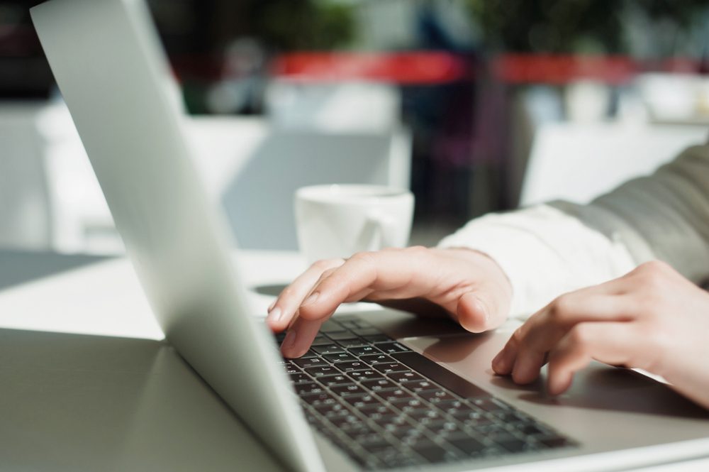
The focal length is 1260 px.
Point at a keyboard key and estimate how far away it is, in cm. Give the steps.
Pixel: (439, 375)
Edge pixels: (395, 353), (488, 396)
Apparent span = sqrt((488 - 395)^2 + (396 - 353)^2) = 102 px
Actual span: about 6.4 cm
Depth = focal length * actual span / apparent span = 1260 * 6.4 / 102 = 79.1 cm
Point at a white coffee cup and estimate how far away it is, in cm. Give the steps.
Pixel: (352, 219)
Edge pixels: (296, 223), (412, 213)
Apparent span = sqrt((412 - 296)^2 + (223 - 213)^2) = 116 px
Actual span: about 9.6 cm
Depth = focal length * actual span / apparent span = 1260 * 9.6 / 116 = 104.3 cm
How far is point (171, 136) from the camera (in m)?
0.656
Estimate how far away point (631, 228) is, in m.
1.065
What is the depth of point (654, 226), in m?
1.073
